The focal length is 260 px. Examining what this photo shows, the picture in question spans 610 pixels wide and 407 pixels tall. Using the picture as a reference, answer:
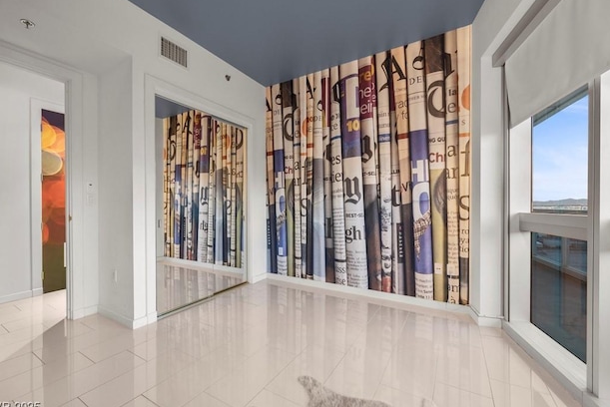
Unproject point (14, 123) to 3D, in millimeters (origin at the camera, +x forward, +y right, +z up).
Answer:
(2841, -3160, 871)

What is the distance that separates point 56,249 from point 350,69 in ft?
13.3

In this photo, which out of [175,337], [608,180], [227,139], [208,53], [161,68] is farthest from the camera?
[227,139]

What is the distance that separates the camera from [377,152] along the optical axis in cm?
284

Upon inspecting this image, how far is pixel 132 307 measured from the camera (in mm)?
2184

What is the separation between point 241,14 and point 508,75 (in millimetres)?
2209

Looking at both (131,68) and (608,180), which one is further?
(131,68)

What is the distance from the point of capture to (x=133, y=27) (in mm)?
2162

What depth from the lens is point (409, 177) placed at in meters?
2.66

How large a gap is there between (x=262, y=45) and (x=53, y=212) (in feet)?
10.2

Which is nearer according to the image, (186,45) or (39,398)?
(39,398)

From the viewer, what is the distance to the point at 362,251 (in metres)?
2.91

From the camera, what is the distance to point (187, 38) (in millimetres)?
2589

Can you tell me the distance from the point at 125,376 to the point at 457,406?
6.14ft

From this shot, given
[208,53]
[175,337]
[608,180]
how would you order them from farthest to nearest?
[208,53], [175,337], [608,180]

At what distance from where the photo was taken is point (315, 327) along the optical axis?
7.22 feet

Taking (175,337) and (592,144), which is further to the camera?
(175,337)

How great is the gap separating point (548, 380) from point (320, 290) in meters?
2.01

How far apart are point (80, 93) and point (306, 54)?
2203 millimetres

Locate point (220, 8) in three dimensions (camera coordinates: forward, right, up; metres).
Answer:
(2.19, -0.71, 1.62)

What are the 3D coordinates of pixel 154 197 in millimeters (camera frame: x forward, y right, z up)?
(2317, -1337, 55)

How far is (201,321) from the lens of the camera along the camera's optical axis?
230cm

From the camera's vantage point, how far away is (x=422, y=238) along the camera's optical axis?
2575mm
